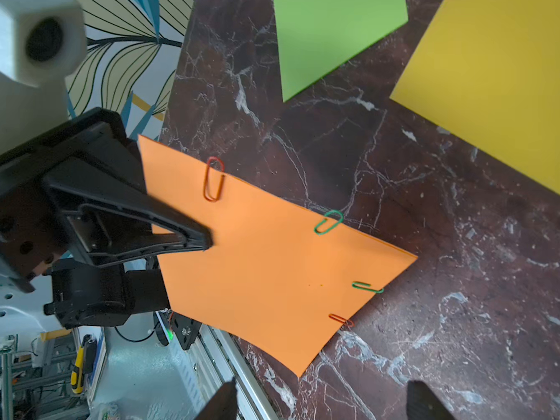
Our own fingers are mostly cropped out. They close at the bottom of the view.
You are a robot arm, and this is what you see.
Along where the gripper points, the separation between its tips and the lime green document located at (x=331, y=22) is 276mm.
Aligning the TCP with the orange sheet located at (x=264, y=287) requires a shift to the left.
Only counting the approach direction, the orange sheet is forward of the fingertip plane by 105mm.
In the wrist camera view, aligning the jaws with the lime green document takes a move of 8mm right and 140mm up.
